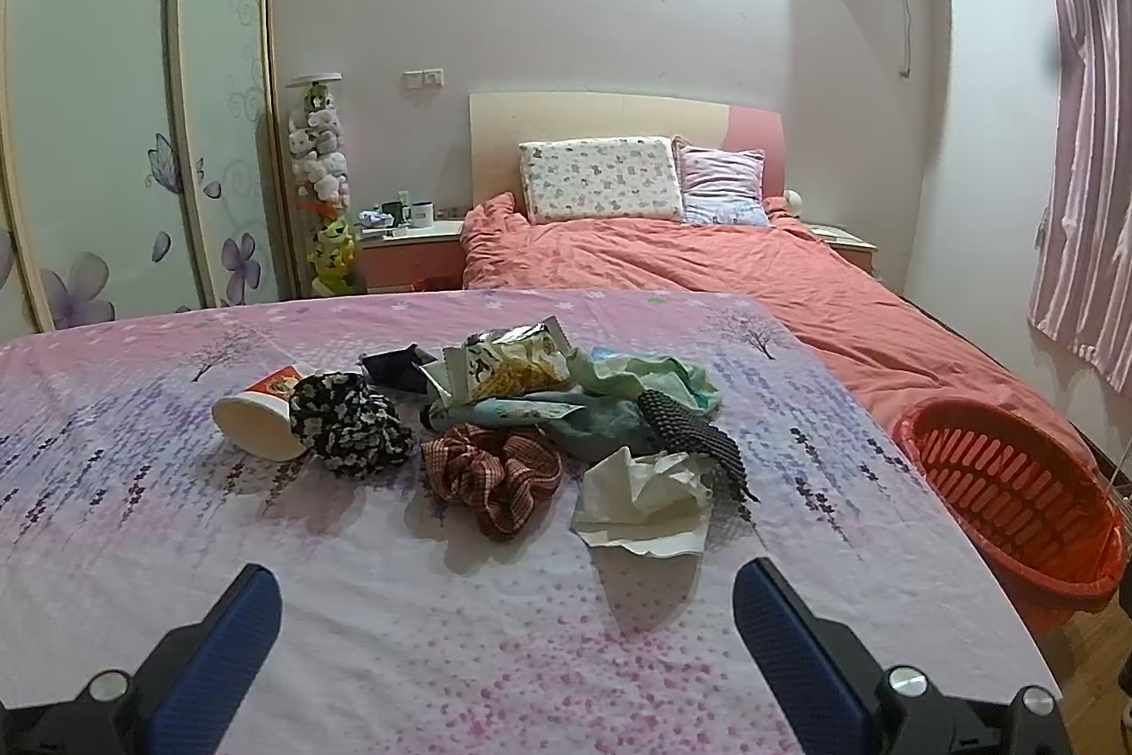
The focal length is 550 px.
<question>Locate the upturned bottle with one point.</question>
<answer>Not found</answer>
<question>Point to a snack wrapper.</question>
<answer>(514,365)</answer>
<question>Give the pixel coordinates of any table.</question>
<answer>(425,695)</answer>
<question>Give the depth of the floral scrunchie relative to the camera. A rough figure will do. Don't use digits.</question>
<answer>Thirty-three centimetres</answer>
